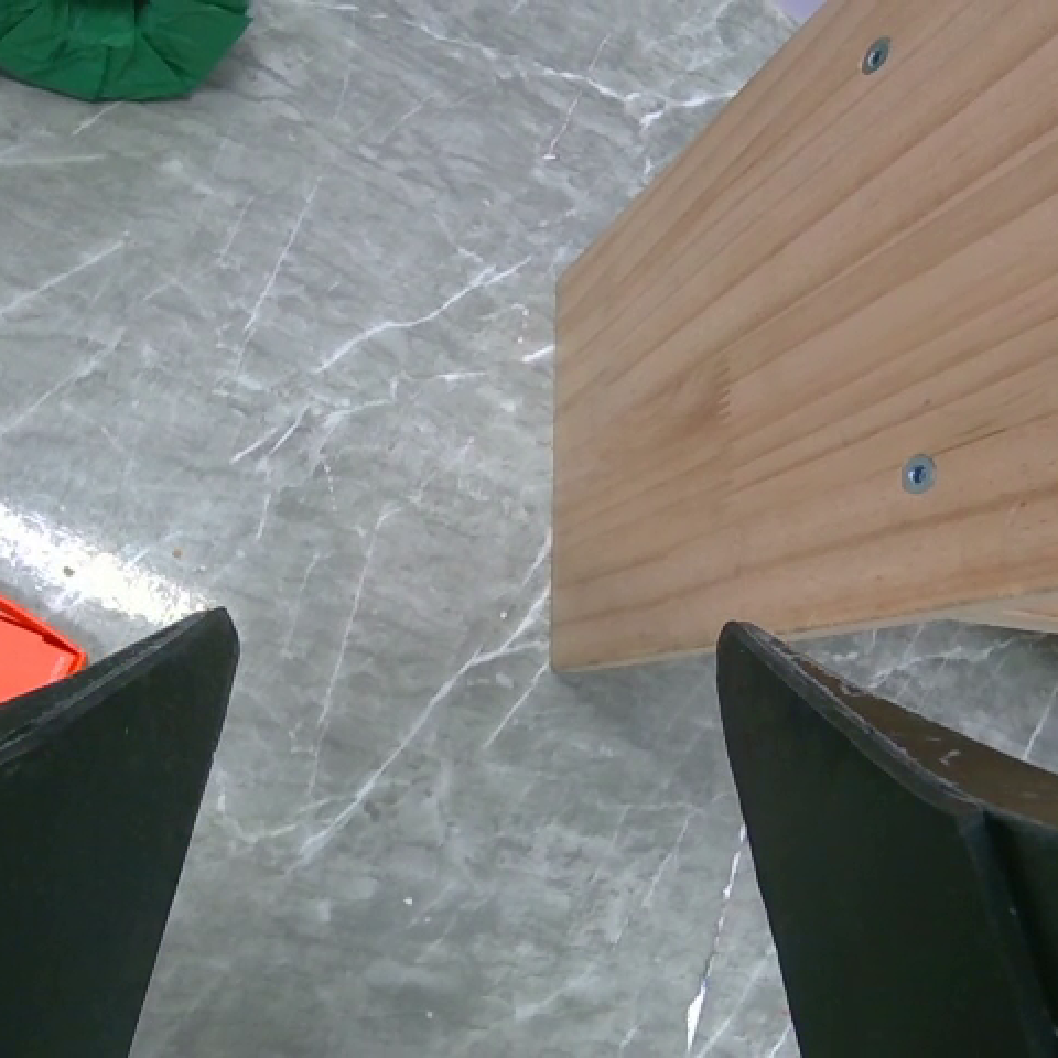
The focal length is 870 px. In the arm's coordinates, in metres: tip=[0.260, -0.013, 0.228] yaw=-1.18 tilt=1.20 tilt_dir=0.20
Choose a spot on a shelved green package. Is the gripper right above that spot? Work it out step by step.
Shelved green package: pixel (91, 49)
Where the gripper would land: (256, 712)
Offset right in the picture ≈ -0.094 m
Offset up in the picture ≈ 0.252 m
Picture right, in the arm's axes = (cos(yaw), sin(yaw)) = (cos(-1.18), sin(-1.18)) = (0.381, -0.925)
Picture up, in the arm's axes = (-sin(yaw), cos(yaw)) = (0.925, 0.381)
Move = offset right · picture right + offset up · picture up = -0.094 · (0.381, -0.925) + 0.252 · (0.925, 0.381) = (0.197, 0.183) m
Goal = tip + move = (0.260, -0.013) + (0.197, 0.183) = (0.457, 0.170) m
Distance to move = √(0.197² + 0.183²) = 0.269 m
Lined up (within 0.02 m)? 0.269 ≥ 0.02, so no
